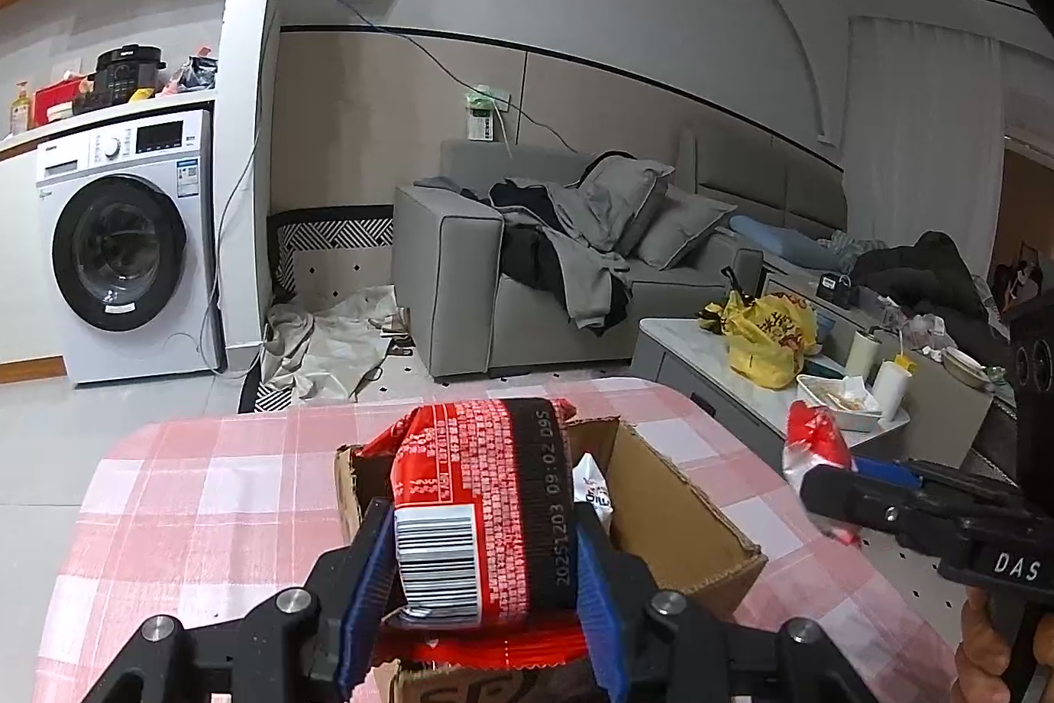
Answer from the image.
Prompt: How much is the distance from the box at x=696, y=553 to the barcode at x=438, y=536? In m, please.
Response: About 0.291 m

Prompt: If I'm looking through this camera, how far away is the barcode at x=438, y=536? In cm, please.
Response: About 10.6 cm

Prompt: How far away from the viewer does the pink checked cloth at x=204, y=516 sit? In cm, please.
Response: About 41.6 cm

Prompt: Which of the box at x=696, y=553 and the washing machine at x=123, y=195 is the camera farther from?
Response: The washing machine

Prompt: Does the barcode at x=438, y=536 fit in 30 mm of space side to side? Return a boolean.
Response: True

